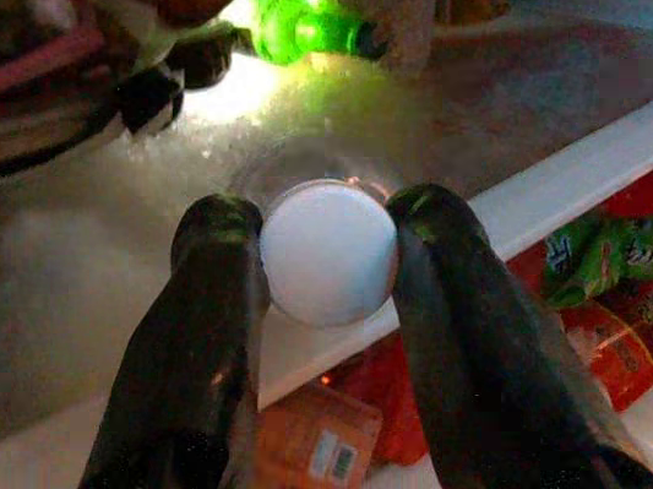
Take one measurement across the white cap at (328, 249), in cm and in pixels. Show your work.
Actual span ≈ 2.8 cm
Endpoints: (328, 178), (328, 326)
Span in pixels = 326 - 178 = 148 px
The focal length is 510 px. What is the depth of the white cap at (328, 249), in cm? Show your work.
Depth = focal length * actual span / span in pixels = 510 * 2.8 / 148 = 9.6 cm
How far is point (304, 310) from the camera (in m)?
0.09
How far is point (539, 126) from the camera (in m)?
0.30
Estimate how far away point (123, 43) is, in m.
0.32
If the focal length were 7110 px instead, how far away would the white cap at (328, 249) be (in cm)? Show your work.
Depth = focal length * actual span / span in pixels = 7110 * 2.8 / 148 = 134.5 cm
